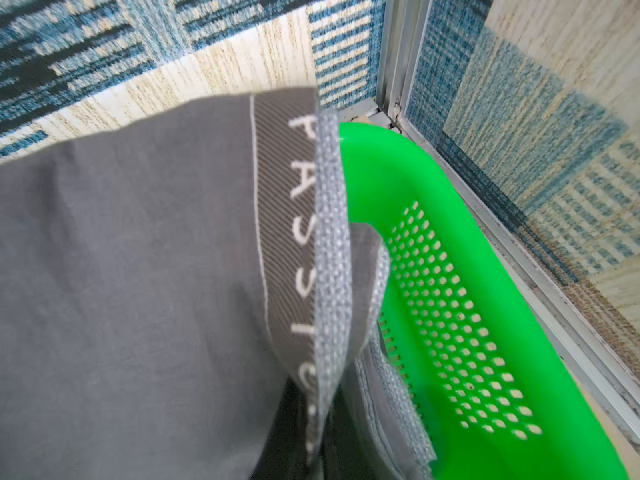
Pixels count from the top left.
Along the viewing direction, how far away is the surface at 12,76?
18.8 cm.
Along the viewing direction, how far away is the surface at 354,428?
7.2 cm.
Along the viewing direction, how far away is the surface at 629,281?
21.9 cm.
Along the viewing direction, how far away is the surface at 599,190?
20.9 cm.
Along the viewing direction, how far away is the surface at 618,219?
20.6 cm.
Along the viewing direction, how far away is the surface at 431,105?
32.4 cm.
